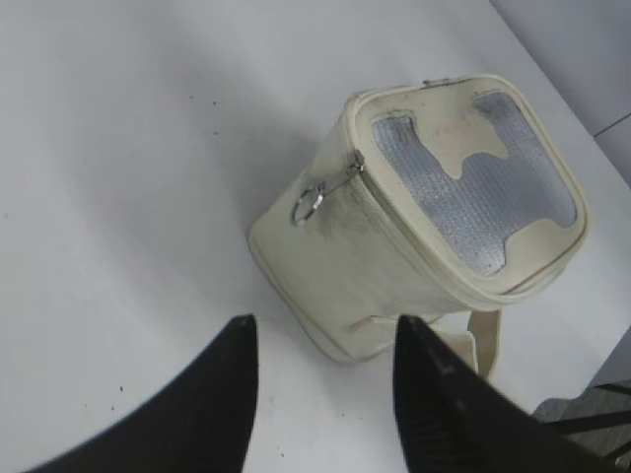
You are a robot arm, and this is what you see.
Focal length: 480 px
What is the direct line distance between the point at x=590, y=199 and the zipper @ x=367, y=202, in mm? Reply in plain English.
About 548 mm apart.
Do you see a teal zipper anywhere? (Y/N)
N
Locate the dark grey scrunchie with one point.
This photo doesn't show any dark grey scrunchie.
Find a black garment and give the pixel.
I don't see any black garment in this image.
